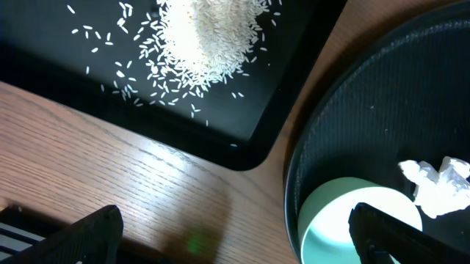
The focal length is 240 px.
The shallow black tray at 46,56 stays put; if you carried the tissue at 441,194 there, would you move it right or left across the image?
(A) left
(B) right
A
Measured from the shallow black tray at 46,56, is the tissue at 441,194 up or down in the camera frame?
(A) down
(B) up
A
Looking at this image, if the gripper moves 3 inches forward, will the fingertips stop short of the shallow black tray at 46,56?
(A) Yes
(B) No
A
